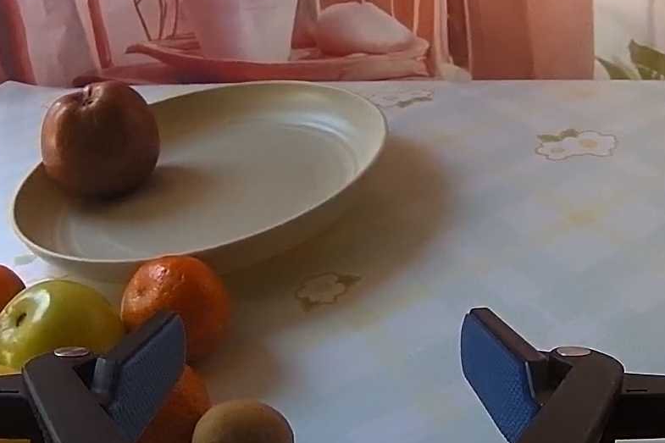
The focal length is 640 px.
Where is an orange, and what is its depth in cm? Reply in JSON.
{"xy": [180, 285], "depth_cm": 20.4}
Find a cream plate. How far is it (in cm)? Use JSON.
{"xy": [260, 163], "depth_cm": 34.2}
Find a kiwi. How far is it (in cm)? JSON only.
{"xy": [241, 441], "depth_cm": 15.4}
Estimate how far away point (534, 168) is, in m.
0.302
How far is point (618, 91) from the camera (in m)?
0.372
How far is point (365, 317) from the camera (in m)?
0.225
